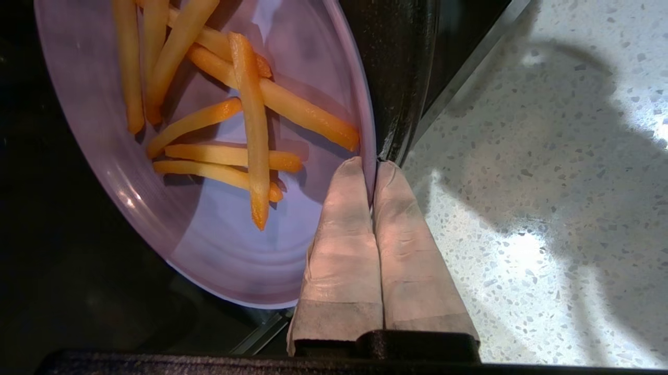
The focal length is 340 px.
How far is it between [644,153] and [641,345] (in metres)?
0.10

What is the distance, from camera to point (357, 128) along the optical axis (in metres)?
0.13

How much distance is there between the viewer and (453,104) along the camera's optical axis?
178mm

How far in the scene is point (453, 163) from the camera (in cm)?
18.8

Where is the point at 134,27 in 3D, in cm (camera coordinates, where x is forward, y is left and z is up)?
(16.3, 9.8, 7.9)

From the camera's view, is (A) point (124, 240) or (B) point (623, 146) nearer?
(B) point (623, 146)

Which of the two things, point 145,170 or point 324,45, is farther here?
point 145,170

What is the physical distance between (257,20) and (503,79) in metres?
0.12

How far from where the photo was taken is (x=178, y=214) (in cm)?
20.8

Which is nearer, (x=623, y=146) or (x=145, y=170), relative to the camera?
(x=623, y=146)

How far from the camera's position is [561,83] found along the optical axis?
14.8cm

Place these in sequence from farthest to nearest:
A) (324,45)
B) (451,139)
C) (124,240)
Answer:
(124,240) → (451,139) → (324,45)

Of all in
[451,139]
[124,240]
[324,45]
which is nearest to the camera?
[324,45]

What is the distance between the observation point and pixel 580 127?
5.88 inches

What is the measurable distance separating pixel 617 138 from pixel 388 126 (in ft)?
0.33

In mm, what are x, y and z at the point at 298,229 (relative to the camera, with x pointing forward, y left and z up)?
(175, 19, -21)

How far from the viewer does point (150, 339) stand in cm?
24.6

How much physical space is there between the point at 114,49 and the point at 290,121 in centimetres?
12.3

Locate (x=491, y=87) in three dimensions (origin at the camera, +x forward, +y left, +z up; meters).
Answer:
(0.165, -0.077, 0.050)

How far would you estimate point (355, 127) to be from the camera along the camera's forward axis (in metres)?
0.13

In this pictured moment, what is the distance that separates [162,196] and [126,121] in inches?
1.96

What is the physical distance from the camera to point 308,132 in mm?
151
